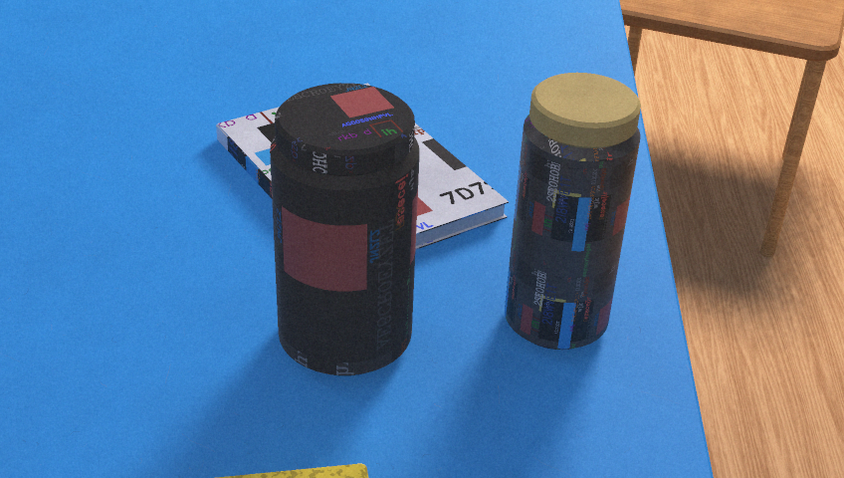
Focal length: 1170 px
The distance from the camera to the jar seen at <344, 226> is 58.0 centimeters.
From where the picture was taken, the spot at <709, 77> is about 290.7 centimeters away.
The spot at <357, 234> is at a depth of 58.4 centimeters.
From where the picture was taken, the spot at <159, 437> is about 60.5 centimeters away.
